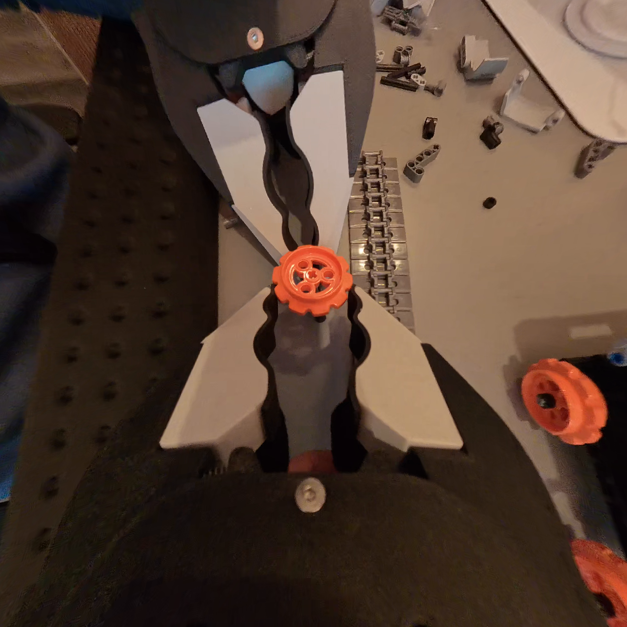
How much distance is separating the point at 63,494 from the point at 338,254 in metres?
0.196

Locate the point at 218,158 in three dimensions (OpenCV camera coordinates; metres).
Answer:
(-0.045, -0.073, 0.124)

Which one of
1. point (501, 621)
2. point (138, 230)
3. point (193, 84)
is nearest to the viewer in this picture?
point (501, 621)

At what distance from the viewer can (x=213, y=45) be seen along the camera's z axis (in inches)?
3.98

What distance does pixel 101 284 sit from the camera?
0.157 meters

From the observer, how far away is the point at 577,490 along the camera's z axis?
13.9 centimetres

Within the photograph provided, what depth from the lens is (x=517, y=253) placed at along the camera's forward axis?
17.8 cm

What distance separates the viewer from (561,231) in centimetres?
18.1

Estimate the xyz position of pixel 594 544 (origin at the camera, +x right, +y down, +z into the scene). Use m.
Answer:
(0.124, 0.102, 0.116)

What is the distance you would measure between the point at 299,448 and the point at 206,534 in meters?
0.112

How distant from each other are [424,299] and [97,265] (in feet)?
0.672

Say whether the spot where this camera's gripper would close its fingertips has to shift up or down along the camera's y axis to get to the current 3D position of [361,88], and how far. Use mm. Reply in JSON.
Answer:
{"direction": "up", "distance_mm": 81}

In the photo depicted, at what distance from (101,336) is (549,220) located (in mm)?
297

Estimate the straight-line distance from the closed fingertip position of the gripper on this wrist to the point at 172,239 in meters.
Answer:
0.095

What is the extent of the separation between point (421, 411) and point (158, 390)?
2.85 inches

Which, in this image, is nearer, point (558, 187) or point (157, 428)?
point (157, 428)

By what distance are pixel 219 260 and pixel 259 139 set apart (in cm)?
8.6

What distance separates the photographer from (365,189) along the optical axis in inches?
7.53

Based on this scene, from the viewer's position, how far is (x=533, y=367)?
14.4 centimetres

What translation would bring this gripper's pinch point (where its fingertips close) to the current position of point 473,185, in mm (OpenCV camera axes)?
(117, -79, 41)

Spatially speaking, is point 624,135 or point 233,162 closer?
point 233,162

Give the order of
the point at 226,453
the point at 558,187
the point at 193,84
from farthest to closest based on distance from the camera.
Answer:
the point at 558,187 → the point at 193,84 → the point at 226,453

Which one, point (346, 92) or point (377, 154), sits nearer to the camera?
point (346, 92)

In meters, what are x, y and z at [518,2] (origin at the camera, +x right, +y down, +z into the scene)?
(0.188, -0.286, 0.242)

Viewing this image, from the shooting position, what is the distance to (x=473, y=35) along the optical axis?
237 mm

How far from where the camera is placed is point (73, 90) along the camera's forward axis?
4.361 feet

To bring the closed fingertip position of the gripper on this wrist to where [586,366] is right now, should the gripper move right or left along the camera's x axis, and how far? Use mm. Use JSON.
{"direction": "right", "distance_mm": 137}
